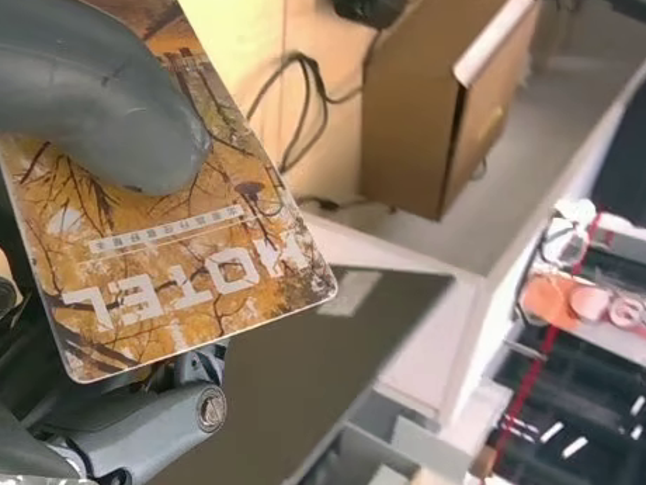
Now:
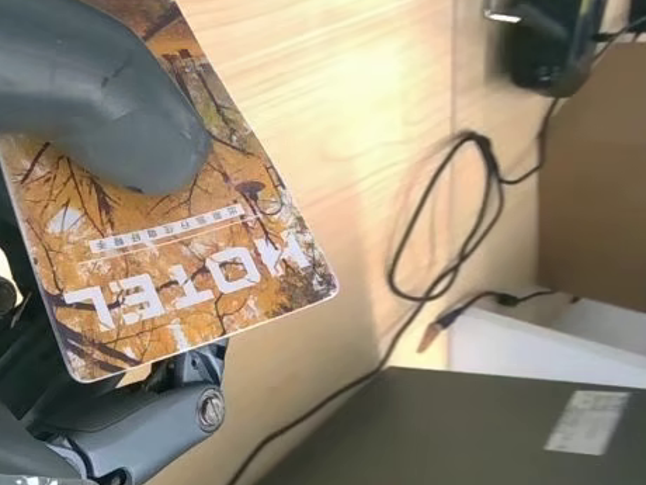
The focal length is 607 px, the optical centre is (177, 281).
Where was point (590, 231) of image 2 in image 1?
[399, 150]
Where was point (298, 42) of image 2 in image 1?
out of view
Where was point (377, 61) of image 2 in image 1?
out of view
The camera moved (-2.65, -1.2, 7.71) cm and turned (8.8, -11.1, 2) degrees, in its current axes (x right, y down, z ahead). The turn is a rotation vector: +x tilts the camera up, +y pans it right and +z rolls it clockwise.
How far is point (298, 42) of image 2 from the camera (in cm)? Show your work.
In image 1: out of view, so can't triangulate
Depth: about 39.6 cm
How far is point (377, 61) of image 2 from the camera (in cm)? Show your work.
In image 1: out of view, so can't triangulate
Depth: about 45.7 cm
